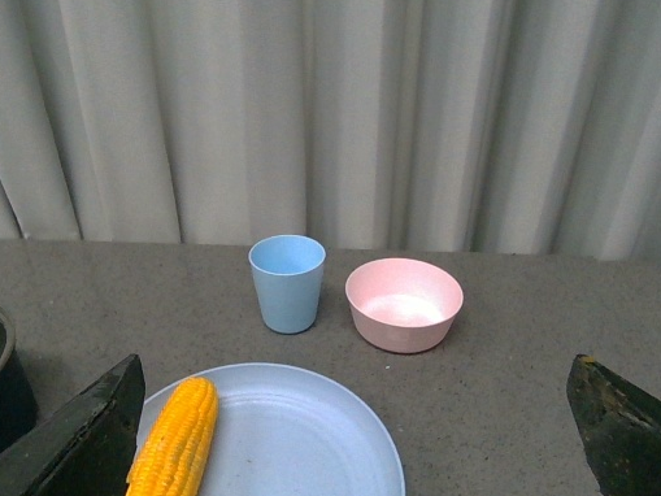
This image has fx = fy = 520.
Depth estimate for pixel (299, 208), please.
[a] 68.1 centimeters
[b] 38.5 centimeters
[a] 68.1 centimeters
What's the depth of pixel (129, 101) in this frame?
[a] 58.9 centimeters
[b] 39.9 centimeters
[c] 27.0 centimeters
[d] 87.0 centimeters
[a] 58.9 centimeters
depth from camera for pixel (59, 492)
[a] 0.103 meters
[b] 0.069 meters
[b] 0.069 meters
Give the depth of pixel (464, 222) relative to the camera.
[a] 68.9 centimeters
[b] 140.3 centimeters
[a] 68.9 centimeters
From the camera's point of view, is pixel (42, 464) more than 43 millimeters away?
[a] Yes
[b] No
[a] Yes
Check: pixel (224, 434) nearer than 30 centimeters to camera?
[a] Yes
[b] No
[b] No
